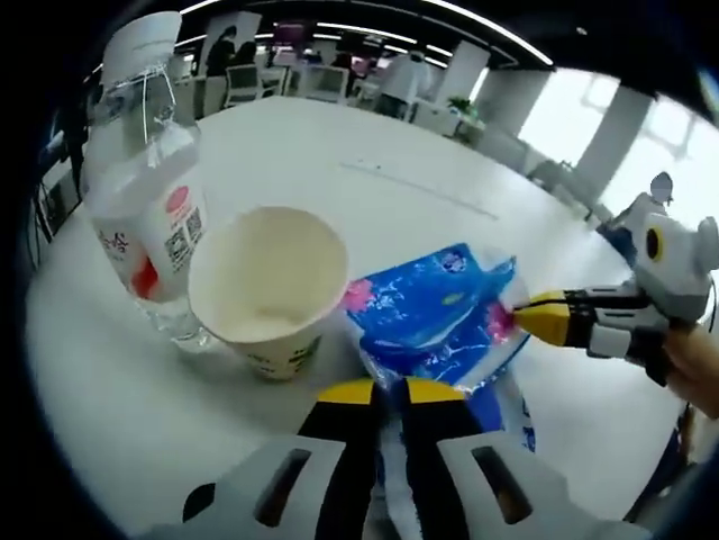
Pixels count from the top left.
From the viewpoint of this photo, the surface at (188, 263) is 75 mm away.
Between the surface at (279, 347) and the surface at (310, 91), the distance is 2639 mm.
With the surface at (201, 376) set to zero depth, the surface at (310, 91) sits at 1672 mm.
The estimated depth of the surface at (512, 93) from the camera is 3134 mm.
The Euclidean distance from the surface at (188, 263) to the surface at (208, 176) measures 260 mm.
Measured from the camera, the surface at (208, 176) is 237 mm away.
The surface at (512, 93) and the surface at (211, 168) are 5307 mm apart.
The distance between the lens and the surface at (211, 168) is 250 mm.
